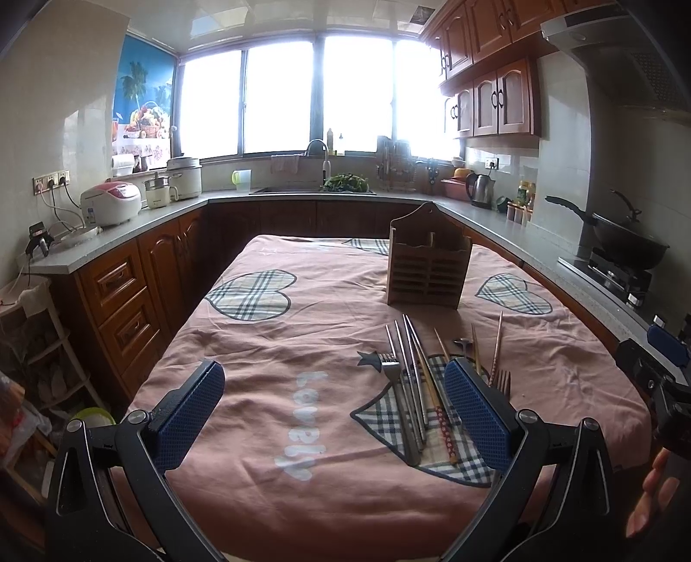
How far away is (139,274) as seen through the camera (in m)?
0.946

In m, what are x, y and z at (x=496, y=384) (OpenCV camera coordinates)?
(0.218, 0.135, 0.288)

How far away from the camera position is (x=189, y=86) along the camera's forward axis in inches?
69.21

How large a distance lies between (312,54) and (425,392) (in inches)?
101.71

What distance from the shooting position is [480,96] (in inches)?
45.62

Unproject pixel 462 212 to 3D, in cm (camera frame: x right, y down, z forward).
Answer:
(66.1, -35.9, 120.9)

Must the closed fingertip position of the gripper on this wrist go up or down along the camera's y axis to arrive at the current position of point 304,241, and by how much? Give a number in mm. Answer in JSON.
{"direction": "up", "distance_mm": 165}

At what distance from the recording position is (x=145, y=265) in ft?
3.231

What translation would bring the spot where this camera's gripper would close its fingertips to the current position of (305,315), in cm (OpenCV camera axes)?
(-4.4, 1.8, 31.0)

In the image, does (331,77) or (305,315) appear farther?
(331,77)

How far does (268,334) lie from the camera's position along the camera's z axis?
388 millimetres

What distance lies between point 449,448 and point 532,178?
162.2cm

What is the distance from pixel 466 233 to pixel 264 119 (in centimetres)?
192.3

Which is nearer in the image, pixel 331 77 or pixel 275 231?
pixel 275 231

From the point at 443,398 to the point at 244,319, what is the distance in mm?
322

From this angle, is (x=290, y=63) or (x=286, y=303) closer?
(x=286, y=303)

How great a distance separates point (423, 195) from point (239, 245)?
1292 millimetres

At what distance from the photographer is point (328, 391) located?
0.979 ft

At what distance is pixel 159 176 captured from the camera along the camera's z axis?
1.315 m

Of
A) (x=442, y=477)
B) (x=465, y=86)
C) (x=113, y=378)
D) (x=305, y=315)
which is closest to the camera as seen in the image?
(x=442, y=477)

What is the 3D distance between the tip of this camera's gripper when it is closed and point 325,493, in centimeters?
15.0

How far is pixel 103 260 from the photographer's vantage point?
71.0 centimetres

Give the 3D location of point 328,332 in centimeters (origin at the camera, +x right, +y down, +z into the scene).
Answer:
(-0.6, 7.3, 39.9)

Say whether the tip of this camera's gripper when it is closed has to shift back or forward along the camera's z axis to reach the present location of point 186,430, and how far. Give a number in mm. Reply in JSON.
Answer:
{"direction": "back", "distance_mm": 60}

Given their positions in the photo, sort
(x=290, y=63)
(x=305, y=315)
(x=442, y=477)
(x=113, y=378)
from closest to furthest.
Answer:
(x=442, y=477), (x=305, y=315), (x=113, y=378), (x=290, y=63)

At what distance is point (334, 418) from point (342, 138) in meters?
2.140

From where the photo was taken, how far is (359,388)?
11.90 inches
